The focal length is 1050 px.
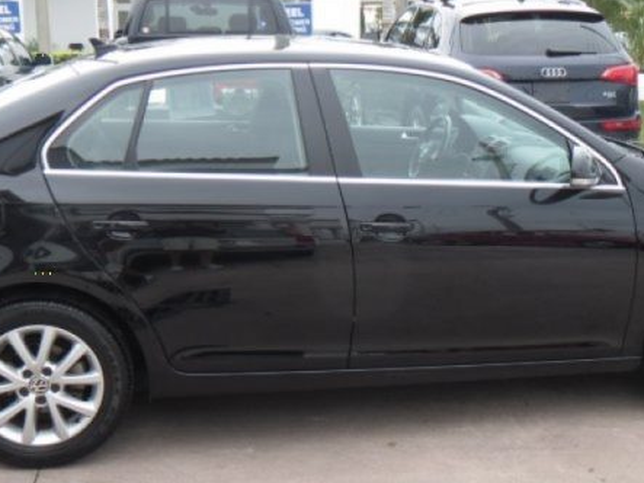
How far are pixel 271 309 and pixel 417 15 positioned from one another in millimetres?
7475

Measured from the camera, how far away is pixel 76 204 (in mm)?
3989

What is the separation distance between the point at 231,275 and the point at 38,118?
979mm

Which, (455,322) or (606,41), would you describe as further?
(606,41)

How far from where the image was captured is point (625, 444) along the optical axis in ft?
14.3

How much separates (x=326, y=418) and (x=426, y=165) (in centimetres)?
120

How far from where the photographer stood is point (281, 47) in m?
4.50

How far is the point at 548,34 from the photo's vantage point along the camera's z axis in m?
9.11

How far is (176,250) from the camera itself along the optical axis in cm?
404

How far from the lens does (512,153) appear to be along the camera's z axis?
4.41 meters

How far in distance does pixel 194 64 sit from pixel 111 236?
794 mm

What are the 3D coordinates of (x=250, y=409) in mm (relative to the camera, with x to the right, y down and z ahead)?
(-319, 750, 4742)

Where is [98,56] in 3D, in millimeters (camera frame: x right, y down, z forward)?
(-1057, -876, 4937)

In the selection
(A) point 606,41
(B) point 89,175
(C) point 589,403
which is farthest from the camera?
(A) point 606,41

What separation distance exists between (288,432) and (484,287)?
1.04 metres

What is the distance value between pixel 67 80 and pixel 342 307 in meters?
1.44

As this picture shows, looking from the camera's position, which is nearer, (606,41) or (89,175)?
(89,175)

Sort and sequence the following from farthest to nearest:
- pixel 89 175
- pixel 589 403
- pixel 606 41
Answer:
pixel 606 41 → pixel 589 403 → pixel 89 175

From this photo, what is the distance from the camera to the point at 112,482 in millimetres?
4037

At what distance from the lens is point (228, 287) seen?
4090mm

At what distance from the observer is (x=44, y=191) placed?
4.00 meters

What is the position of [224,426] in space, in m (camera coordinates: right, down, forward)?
(-0.42, 0.80, 4.56)
